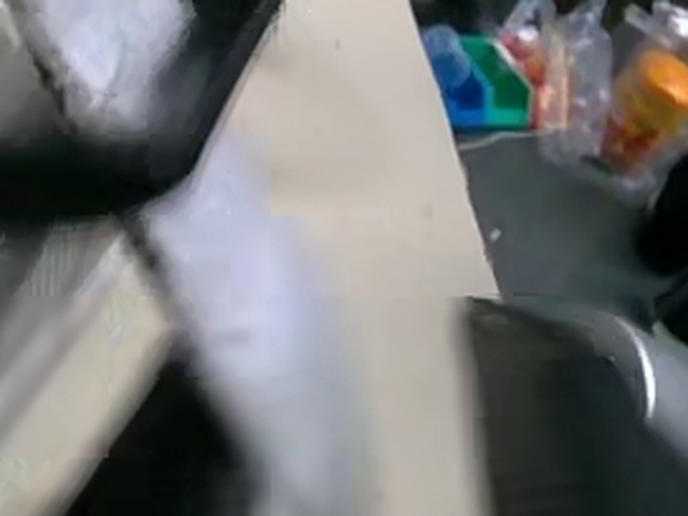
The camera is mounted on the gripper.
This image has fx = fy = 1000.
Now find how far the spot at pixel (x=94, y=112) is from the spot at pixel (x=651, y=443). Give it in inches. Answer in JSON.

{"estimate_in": 1.9}

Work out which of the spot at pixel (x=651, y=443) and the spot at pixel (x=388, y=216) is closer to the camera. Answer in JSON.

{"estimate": "spot at pixel (x=651, y=443)"}

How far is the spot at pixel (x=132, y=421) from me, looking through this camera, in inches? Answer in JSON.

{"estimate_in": 2.7}

